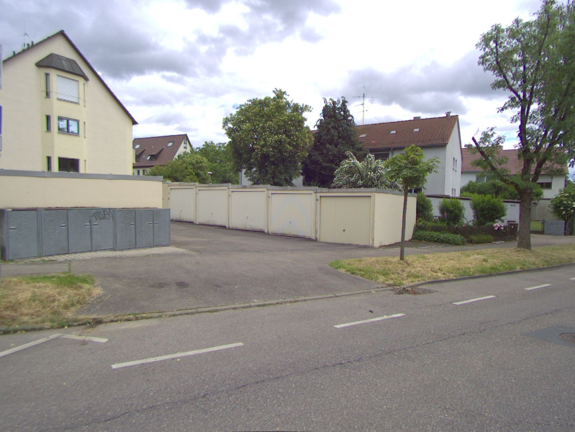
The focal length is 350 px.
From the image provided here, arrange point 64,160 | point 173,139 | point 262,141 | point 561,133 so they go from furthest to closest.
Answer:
point 173,139 > point 64,160 > point 262,141 > point 561,133

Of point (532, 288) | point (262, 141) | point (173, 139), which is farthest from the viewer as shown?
point (173, 139)

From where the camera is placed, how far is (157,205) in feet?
42.4

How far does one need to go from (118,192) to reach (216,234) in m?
5.35

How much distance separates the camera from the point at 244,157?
2659 centimetres

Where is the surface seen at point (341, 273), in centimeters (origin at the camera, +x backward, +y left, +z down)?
(-920, -139, 142)

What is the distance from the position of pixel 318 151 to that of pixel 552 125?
55.8ft

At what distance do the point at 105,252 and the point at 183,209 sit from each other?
13.3 metres

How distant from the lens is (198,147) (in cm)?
5594

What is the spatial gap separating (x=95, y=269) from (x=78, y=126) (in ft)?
71.7

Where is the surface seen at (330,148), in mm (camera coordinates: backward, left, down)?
(-27101, -3215, -4889)

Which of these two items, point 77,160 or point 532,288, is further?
point 77,160

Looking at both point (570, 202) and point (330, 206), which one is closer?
point (330, 206)

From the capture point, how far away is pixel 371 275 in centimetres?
913

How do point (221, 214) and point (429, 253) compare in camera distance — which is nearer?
point (429, 253)

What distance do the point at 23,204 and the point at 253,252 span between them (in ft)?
21.8

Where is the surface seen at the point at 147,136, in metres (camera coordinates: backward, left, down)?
(-72.97, 29.36, -15.95)

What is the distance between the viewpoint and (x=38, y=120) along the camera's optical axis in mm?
23568

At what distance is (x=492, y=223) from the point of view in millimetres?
20769

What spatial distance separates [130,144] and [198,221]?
12323 mm

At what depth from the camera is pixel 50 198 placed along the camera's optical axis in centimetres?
1004

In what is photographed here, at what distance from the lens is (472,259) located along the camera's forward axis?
11.7 metres

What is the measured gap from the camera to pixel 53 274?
688cm
